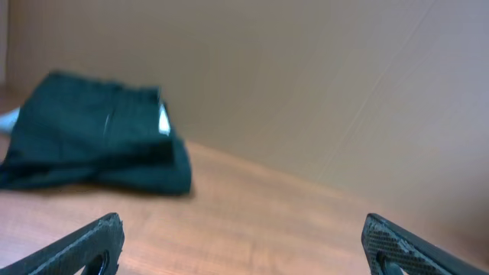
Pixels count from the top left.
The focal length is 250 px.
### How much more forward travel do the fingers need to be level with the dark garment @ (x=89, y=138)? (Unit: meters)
0.261 m

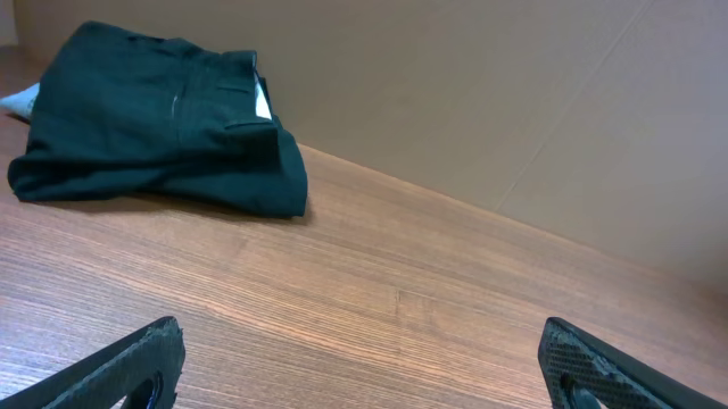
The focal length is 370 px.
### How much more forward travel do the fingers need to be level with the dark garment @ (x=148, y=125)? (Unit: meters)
0.279 m

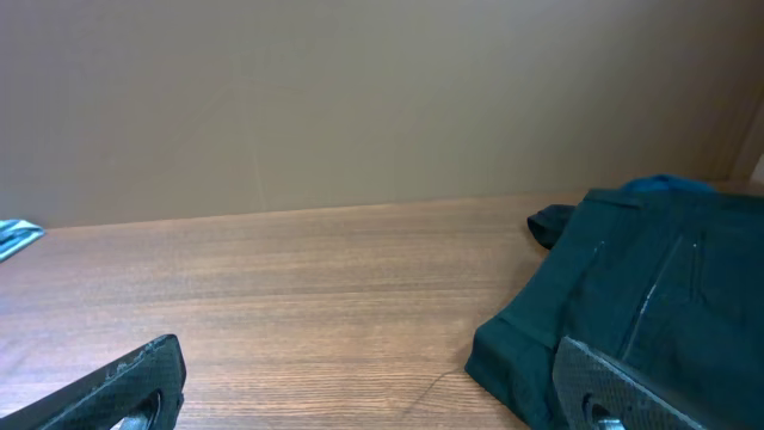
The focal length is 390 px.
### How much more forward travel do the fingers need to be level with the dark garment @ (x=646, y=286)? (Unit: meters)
0.162 m

